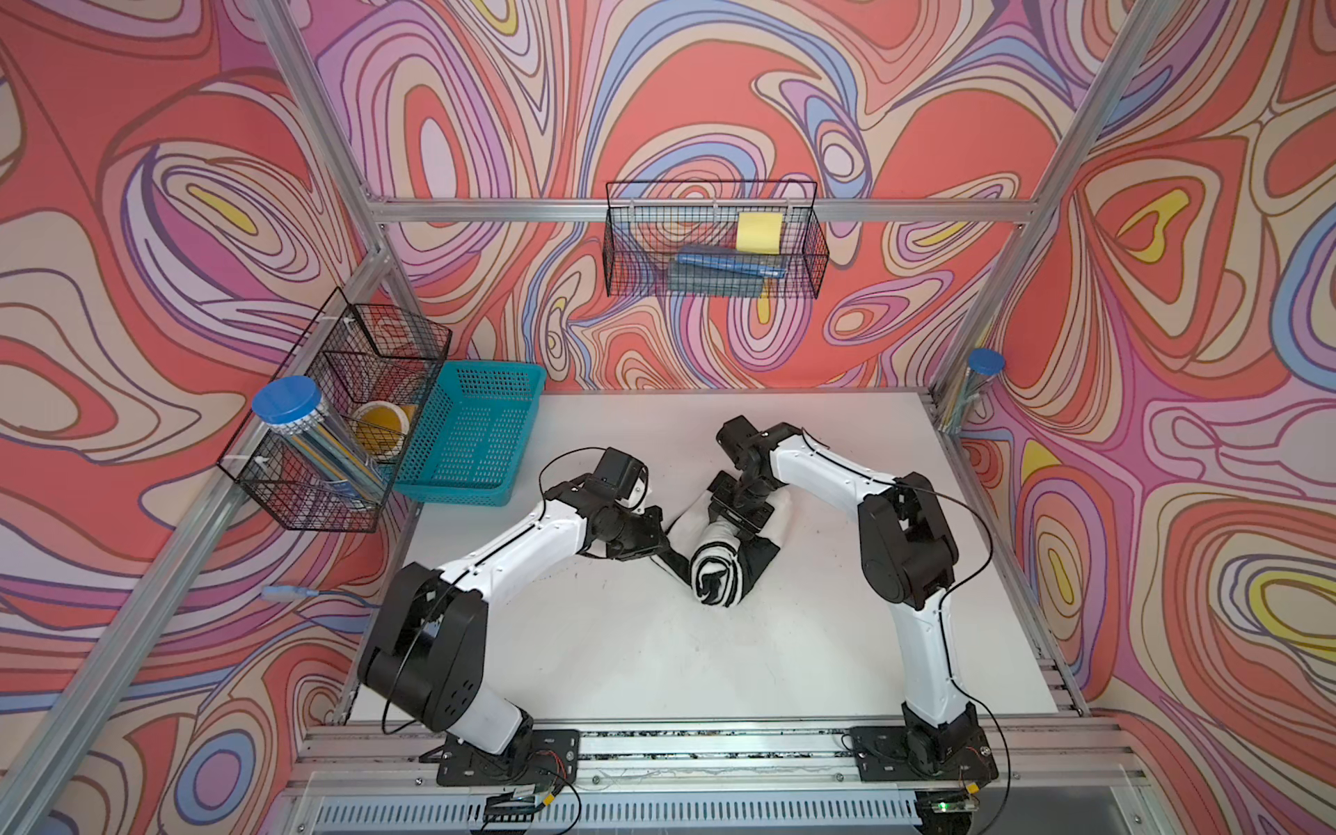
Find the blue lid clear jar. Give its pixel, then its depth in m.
(291, 406), 0.574 m
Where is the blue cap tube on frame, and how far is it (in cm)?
(983, 365), 103.7 cm
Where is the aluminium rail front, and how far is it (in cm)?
(733, 759), 76.0 cm
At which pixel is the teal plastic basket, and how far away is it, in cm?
(467, 444), 112.9 cm
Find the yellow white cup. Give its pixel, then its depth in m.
(381, 431), 0.716 m
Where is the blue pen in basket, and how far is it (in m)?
(713, 261), 0.894 m
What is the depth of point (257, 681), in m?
0.691
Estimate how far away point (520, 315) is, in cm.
110.1
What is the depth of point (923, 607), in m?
0.584
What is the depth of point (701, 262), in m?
0.898
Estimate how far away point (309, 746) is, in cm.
76.4
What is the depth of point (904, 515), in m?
0.612
